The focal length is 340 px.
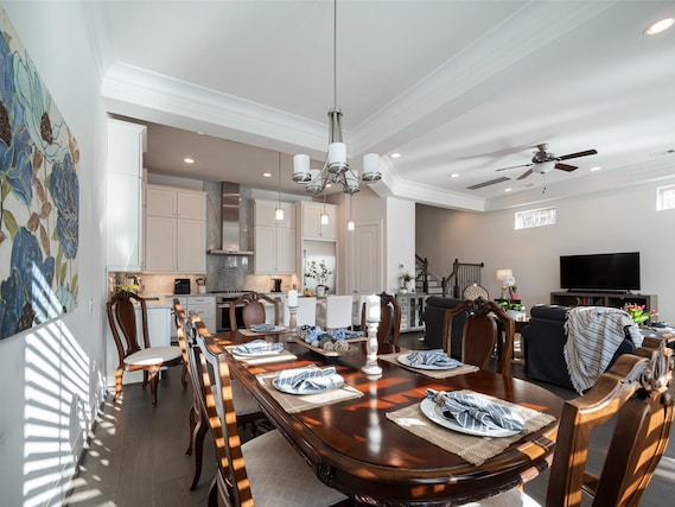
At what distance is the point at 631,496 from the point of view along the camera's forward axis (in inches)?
30.4

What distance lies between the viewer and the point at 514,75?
2.71 m

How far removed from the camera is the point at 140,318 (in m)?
3.55

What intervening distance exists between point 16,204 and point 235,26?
2.09 metres

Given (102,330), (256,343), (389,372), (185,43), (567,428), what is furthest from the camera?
(102,330)

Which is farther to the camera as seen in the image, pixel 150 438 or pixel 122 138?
pixel 122 138

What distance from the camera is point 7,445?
1076mm

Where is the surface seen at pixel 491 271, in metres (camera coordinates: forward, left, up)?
(8.54, -3.79, -0.44)

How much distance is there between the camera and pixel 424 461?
912 mm

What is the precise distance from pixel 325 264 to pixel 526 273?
4.54 meters

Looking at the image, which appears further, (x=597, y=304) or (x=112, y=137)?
(x=597, y=304)

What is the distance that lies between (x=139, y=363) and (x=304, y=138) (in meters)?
2.96

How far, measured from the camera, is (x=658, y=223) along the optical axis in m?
6.08

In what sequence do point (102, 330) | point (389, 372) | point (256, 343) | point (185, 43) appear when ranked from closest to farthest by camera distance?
point (389, 372) < point (256, 343) < point (185, 43) < point (102, 330)

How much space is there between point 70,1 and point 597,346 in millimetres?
4913

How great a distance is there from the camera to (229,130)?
360cm

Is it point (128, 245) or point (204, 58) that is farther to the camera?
point (128, 245)

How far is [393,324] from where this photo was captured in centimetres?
287

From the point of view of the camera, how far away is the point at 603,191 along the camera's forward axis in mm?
6728

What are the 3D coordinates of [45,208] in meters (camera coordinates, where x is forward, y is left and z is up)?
(1.37, 1.24, 0.19)

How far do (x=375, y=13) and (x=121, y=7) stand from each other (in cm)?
176

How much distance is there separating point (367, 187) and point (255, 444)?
6025mm

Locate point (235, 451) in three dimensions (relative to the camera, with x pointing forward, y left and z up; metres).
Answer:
(1.05, 0.32, -0.62)
